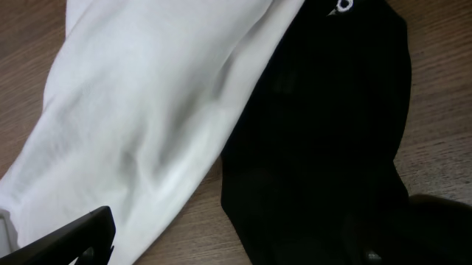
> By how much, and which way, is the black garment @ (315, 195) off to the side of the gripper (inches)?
It's 2.3 inches to the right.
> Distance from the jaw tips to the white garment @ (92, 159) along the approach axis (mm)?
About 95 millimeters.
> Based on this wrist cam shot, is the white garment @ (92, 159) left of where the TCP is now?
Yes.
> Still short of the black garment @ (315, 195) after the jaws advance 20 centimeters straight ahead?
No.
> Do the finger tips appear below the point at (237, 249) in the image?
No.
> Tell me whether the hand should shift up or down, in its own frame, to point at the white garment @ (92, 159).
It's down in the gripper's frame.
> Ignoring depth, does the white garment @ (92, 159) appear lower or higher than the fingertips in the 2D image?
The white garment @ (92, 159) is higher in the 2D image.
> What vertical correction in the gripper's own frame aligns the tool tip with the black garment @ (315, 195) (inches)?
It's 1.7 inches down in the gripper's frame.
